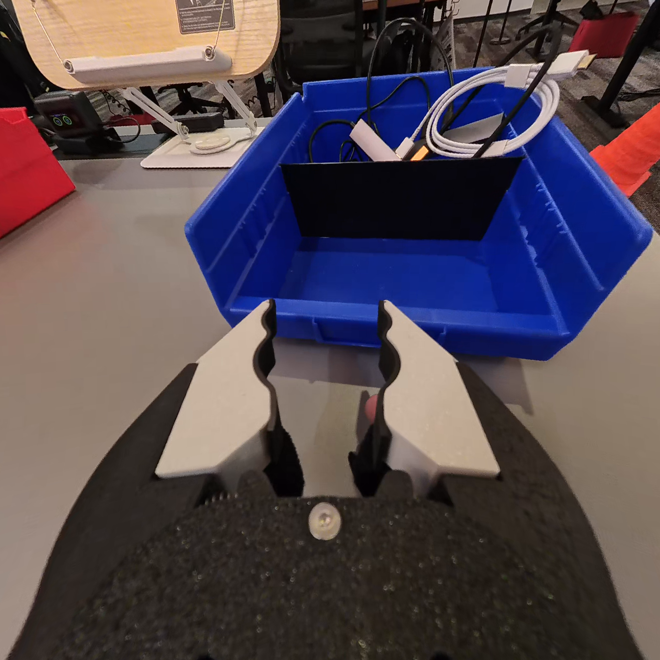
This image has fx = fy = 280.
Give me the range from the camera to the point at (55, 52). (in mm) -> 359 mm
How much distance separates the camera from the point at (292, 416)? (in mm) -> 186 mm
Compute the norm of the vector from the point at (446, 265) to the point at (310, 365). (in mm) -> 156 mm
camera to the point at (228, 35) distance pls
(in mm) -> 325 mm
Distance of the point at (446, 265) from camera < 200 mm? Return a boolean. -> false
